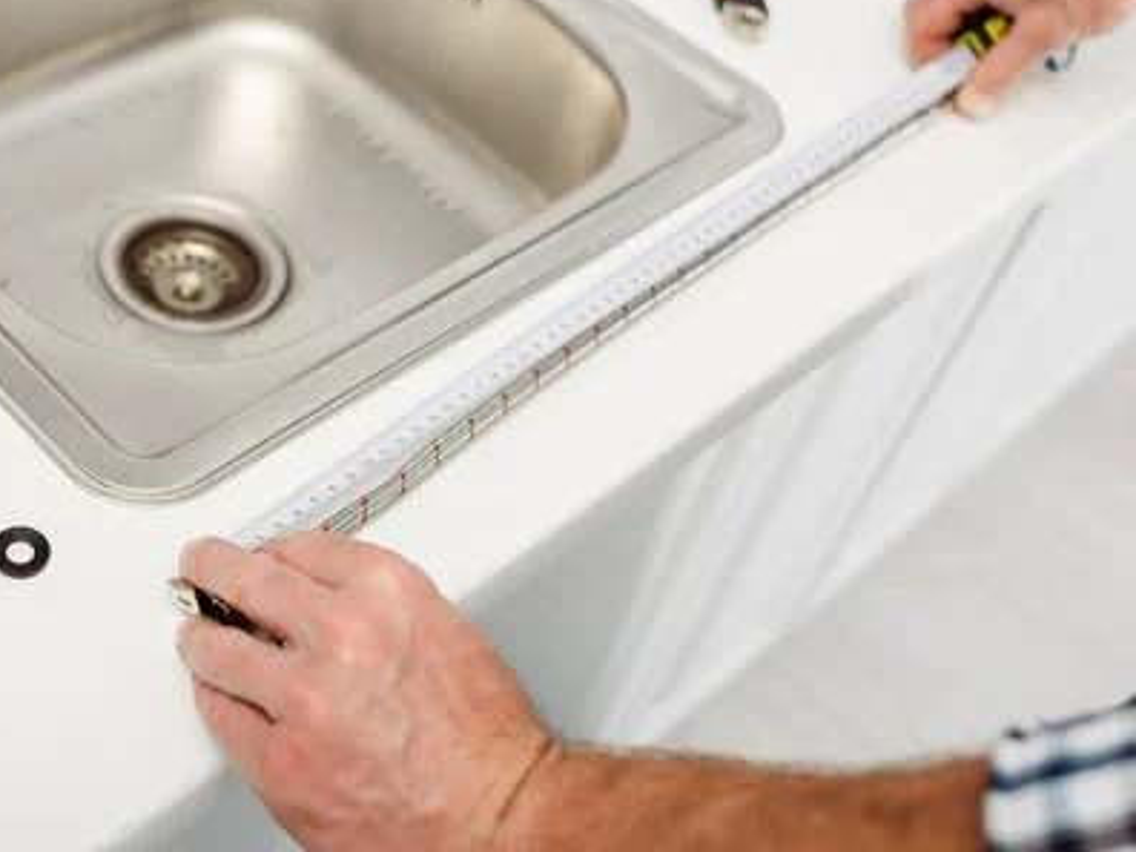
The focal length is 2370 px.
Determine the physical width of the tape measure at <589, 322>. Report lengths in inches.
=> 1.0 inches
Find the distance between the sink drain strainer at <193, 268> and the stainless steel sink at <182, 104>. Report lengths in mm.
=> 129 millimeters
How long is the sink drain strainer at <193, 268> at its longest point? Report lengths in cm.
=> 11.3 centimeters
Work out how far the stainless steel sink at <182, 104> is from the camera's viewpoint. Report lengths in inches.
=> 59.9 inches
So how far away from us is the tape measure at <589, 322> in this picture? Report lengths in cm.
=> 118.1 centimeters
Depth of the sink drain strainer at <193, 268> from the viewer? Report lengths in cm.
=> 144.9 centimeters
